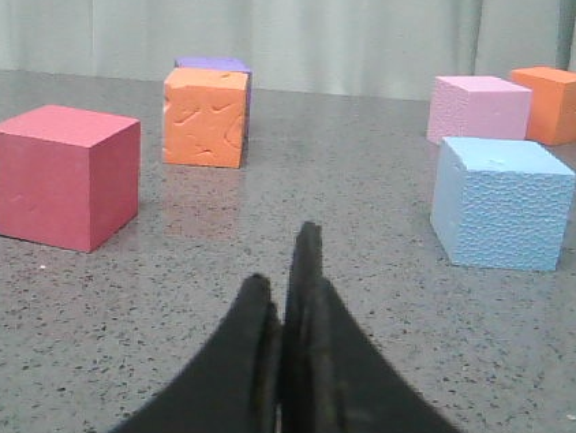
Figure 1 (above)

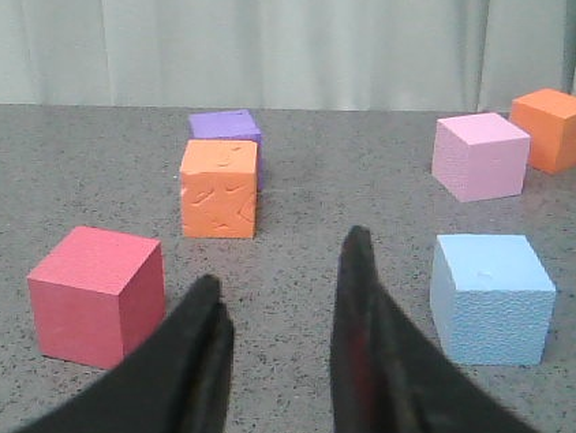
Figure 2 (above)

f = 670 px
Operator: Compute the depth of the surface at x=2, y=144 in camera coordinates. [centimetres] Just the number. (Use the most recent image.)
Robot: 71.2
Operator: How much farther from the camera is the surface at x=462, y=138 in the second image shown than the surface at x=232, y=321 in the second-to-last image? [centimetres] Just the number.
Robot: 48.9
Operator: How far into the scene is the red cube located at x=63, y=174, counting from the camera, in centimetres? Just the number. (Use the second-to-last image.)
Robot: 35.1
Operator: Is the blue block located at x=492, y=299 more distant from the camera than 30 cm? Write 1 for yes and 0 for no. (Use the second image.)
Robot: 1
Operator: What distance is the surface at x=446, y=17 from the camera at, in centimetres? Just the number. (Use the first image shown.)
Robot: 75.2
